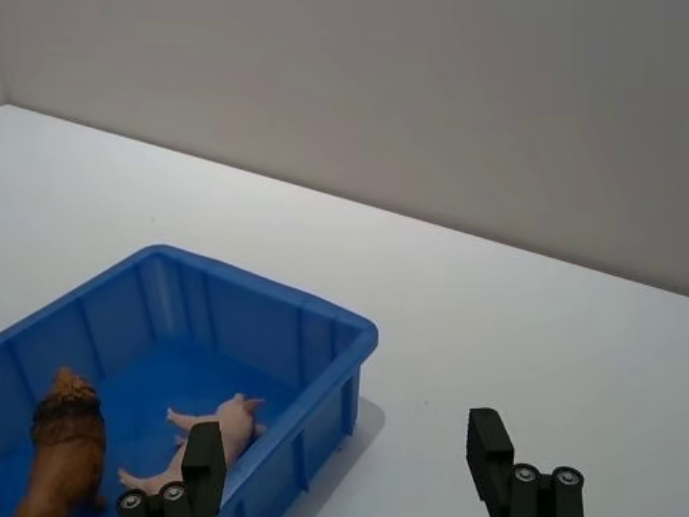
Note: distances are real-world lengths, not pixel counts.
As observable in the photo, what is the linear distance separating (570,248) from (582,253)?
11 millimetres

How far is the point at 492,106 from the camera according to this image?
1.649 feet

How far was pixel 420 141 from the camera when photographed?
0.553 meters

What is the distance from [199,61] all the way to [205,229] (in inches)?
7.99

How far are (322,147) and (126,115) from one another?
0.975 feet

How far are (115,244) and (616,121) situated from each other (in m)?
0.439

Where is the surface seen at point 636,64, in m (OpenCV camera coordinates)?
(0.211, -0.140, 0.432)

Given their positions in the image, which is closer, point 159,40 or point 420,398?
point 420,398

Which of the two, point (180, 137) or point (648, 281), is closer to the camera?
point (648, 281)

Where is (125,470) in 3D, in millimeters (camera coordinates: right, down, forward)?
(-125, 121, 325)

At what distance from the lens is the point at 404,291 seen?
1.571 ft

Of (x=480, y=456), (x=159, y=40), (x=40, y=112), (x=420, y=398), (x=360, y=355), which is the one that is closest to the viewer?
(x=480, y=456)

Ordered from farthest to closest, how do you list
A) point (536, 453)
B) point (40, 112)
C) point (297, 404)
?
point (40, 112), point (536, 453), point (297, 404)

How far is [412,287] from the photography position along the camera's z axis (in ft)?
1.592

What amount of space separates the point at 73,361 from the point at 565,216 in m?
0.404

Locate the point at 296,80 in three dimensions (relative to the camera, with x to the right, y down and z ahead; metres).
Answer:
(-0.048, -0.177, 0.590)

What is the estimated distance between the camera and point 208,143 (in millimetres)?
694

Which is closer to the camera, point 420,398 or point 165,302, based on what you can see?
point 420,398

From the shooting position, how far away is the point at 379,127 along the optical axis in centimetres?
56.8

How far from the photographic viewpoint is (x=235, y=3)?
1.913 feet

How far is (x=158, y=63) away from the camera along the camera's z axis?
67.4cm

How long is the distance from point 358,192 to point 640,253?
0.890ft

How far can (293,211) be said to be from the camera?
59.5 centimetres
